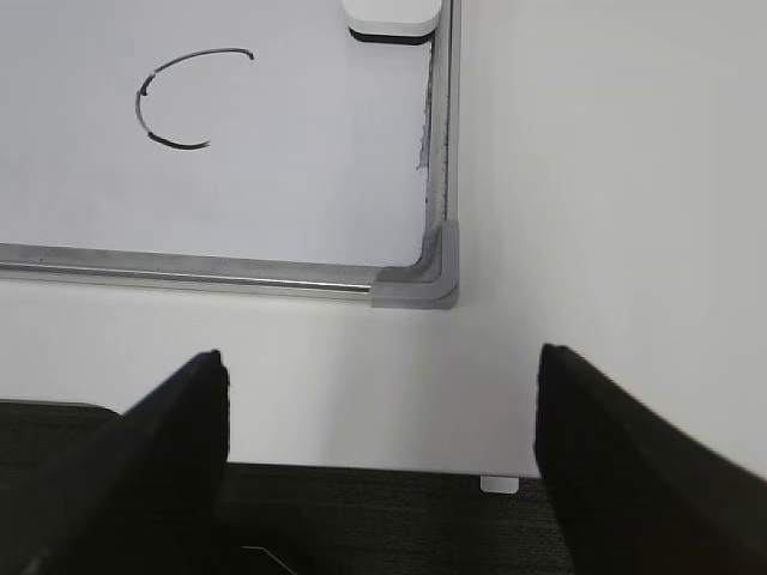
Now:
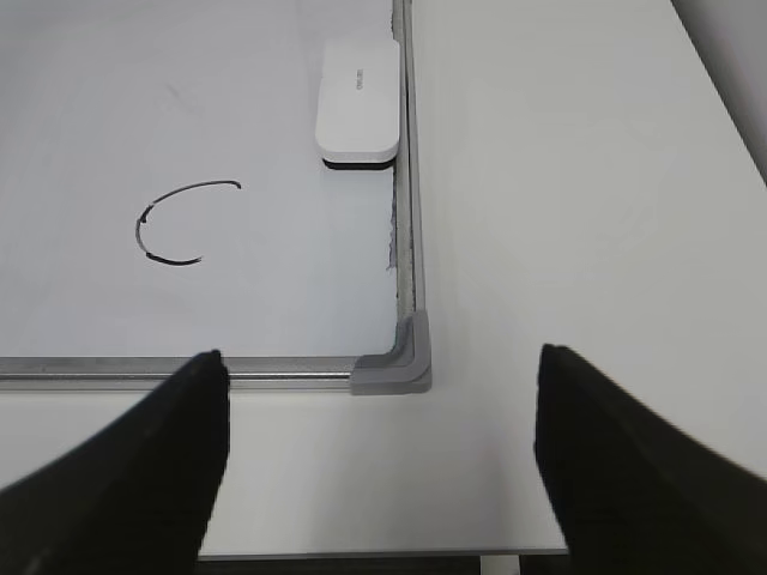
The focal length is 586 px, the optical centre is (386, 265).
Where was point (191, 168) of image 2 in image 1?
[197, 31]
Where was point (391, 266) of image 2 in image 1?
[421, 165]
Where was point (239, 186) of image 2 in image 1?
[251, 56]
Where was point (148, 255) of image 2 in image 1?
[149, 135]
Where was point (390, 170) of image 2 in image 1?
[426, 46]
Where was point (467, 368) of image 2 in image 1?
[498, 286]
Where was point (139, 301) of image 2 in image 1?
[142, 188]
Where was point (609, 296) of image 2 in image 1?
[665, 214]
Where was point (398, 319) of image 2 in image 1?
[426, 227]
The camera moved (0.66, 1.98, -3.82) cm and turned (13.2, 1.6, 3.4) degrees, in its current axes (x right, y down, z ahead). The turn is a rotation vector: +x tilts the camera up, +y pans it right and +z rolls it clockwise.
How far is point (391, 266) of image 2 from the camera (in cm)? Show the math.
In image 1: (421, 165)
Lens distortion: small
With the camera's turn undone = (421, 165) rotated by (-13.2, -1.6, -3.4) degrees = (402, 300)
Shift in y = 300 - 266 = 34 px
Pixels from centre = 300 - 265 = 35 px
Depth = (focal length · move down - pixels from centre · move ahead) / shift = (586 · 1.98 - 35 · (-3.82)) / 34 = (1160.28 - (-133.7)) / 34 = 1293.98 / 34 = 38.1 cm
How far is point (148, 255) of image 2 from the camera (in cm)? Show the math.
In image 1: (149, 135)
Lens distortion: small
With the camera's turn undone = (149, 135) rotated by (-13.2, -1.6, -3.4) degrees = (132, 286)
Shift in y = 286 - 255 = 31 px
Pixels from centre = 286 - 265 = 21 px
Depth = (focal length · move down - pixels from centre · move ahead) / shift = (586 · 1.98 - 21 · (-3.82)) / 31 = (1160.28 - (-80.22)) / 31 = 1240.5 / 31 = 40.0 cm
